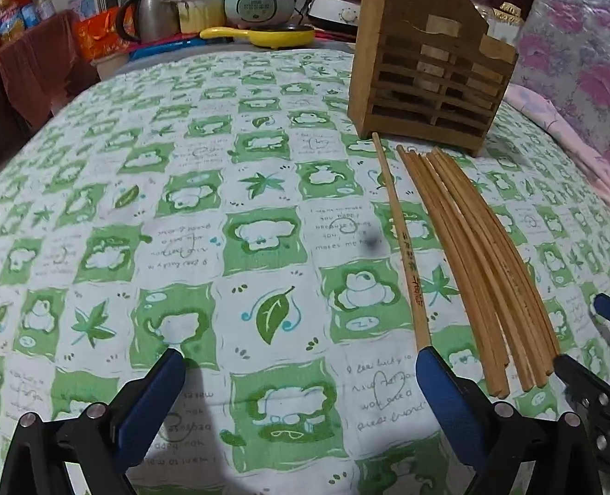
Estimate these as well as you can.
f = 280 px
What's the depth to the spot at 278,461?
Answer:
86 mm.
Looking at this photo, what's the depth of the spot at 81,332?
Answer:
Depth: 107 mm.
Give the depth of the spot at 348,296 relative to the camera.
Answer:
Close to 139 mm.
Any idea how far the spot at 289,309 is from the spot at 348,296?
Answer:
About 30 mm, straight-line.
please estimate depth for the spot at 419,469
Answer:
Its depth is about 85 mm.
